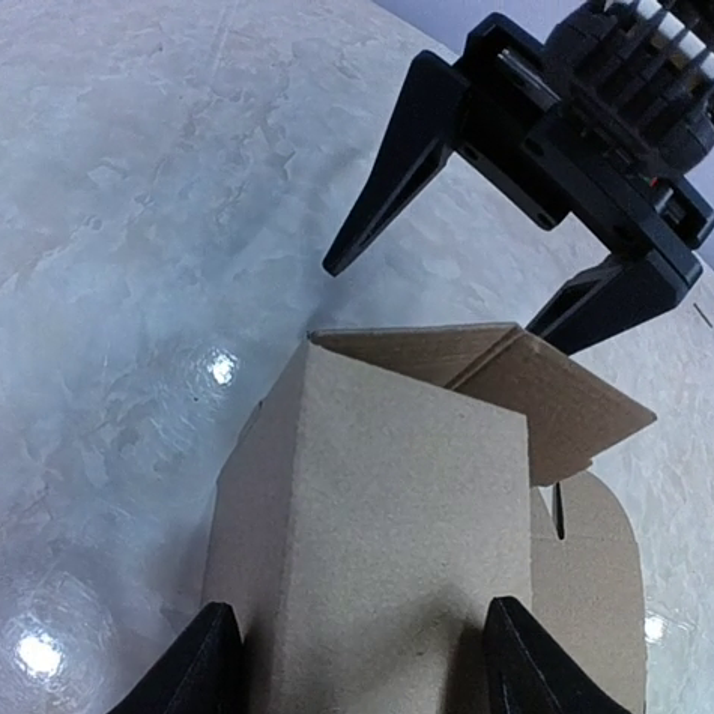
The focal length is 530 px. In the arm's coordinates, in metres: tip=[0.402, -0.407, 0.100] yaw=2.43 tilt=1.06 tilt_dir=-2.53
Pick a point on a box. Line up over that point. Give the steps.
Box: pixel (379, 507)
Going straight down, the gripper lands at: (359, 624)
Error right in the picture: about -0.001 m
Error up in the picture: about 0.021 m
Picture right, in the arm's axes = (cos(yaw), sin(yaw)) = (cos(2.43), sin(2.43)) = (-0.757, 0.653)
Picture up, in the arm's axes = (-sin(yaw), cos(yaw)) = (-0.653, -0.757)
Move = error right * picture right + error up * picture up = -0.001 * (-0.757, 0.653) + 0.021 * (-0.653, -0.757) = (-0.013, -0.017) m
New position = tip + move = (0.402, -0.407) + (-0.013, -0.017) = (0.389, -0.424) m
Length of the move = sqrt((-0.013)^2 + (-0.017)^2) = 0.021 m
Lined up before moving (within 0.02 m)? 0.021 >= 0.02, so no
